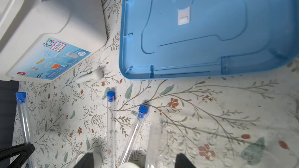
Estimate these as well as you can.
Q: Which direction along the image's vertical axis must the gripper shift to point at the blue lid near (x=214, y=27)? Return JSON.
A: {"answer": "up"}
Q: tool tip to the white bin near (x=39, y=17), distance please
Answer in m. Return JSON.
A: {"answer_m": 0.228}
Q: Looking at the image, is the white rod near (x=89, y=77) situated on the gripper's left or right? Return JSON.
A: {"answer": "left"}
